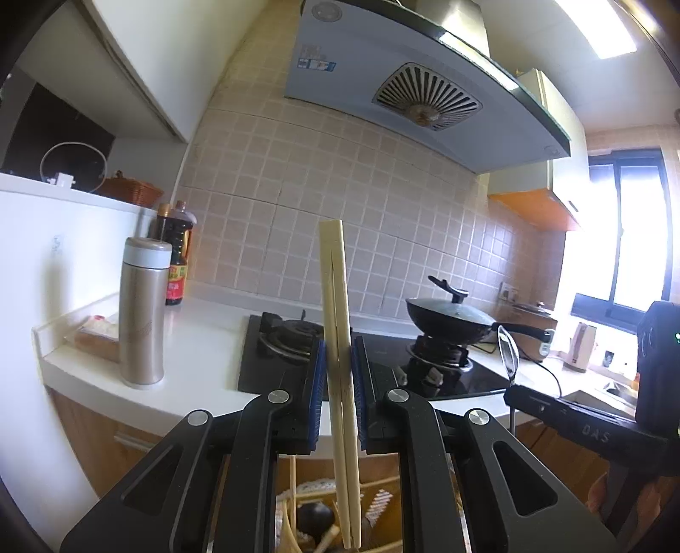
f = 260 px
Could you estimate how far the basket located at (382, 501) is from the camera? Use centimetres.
Depth: 19.8 cm.
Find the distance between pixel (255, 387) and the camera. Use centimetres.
Maybe 37.2 cm.
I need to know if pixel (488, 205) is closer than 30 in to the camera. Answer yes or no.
No.
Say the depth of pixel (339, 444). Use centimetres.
The depth is 10.7 cm.
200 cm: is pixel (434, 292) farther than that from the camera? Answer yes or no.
No.
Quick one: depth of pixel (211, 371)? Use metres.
I'd say 0.378 m.
